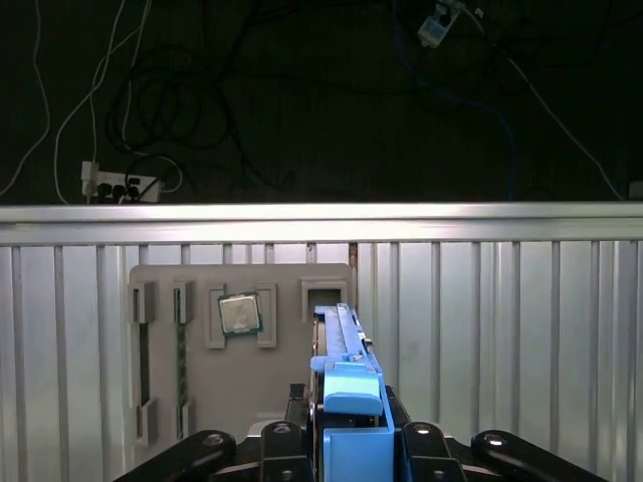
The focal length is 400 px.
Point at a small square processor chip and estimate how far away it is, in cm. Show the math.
Location: (239, 313)
Edges: (220, 317), (261, 311)
Apparent size = sqrt((261 - 220)^2 + (317 - 311)^2) = 41 px
Physical size: about 3.7 cm
Depth = focal length * physical size / apparent size = 400 * 3.7 / 41 = 36.1 cm
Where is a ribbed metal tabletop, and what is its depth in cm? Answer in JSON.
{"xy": [501, 332], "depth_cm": 38.9}
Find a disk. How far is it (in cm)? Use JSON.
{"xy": [341, 336], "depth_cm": 18.0}
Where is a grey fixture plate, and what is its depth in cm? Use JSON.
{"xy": [242, 392], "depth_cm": 37.0}
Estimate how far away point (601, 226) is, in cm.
38.7
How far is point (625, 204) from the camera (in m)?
0.386
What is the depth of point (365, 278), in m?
0.384
